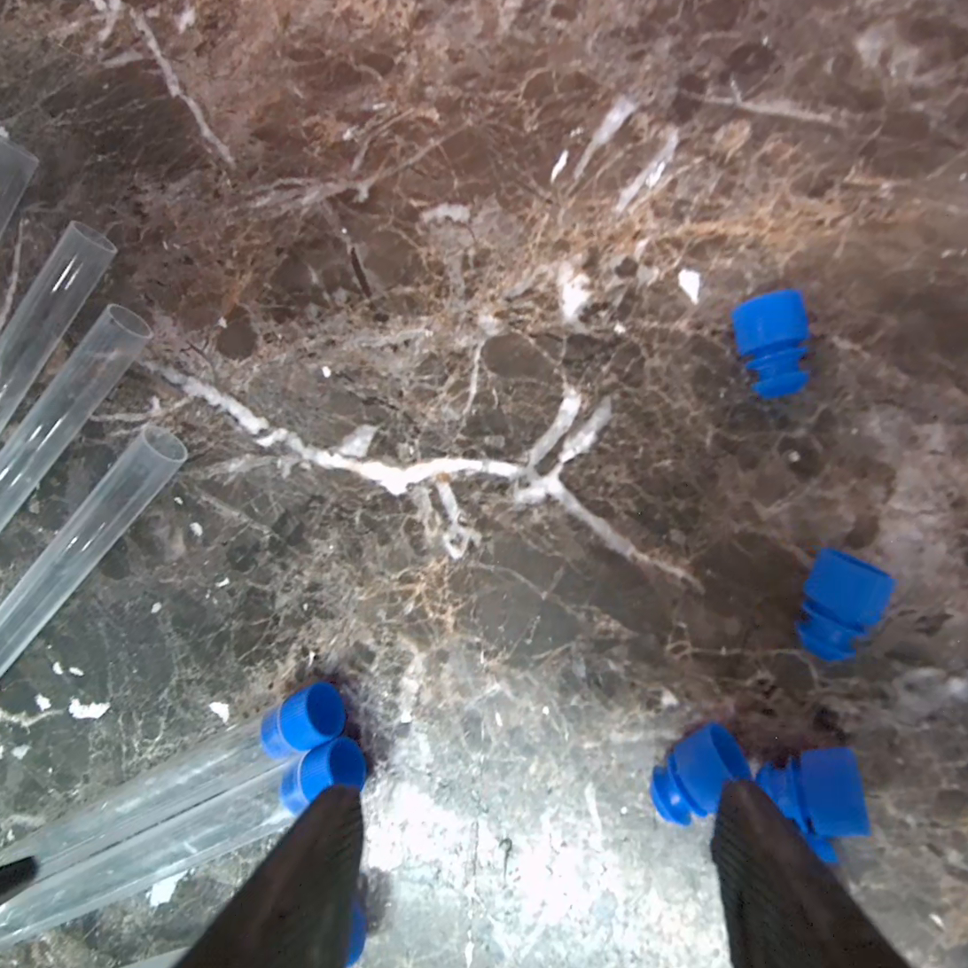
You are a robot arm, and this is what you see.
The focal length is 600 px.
**Which of the tube at [2, 172] and the bright blue stopper at [706, 762] sits nearer to my fingertips?**
the bright blue stopper

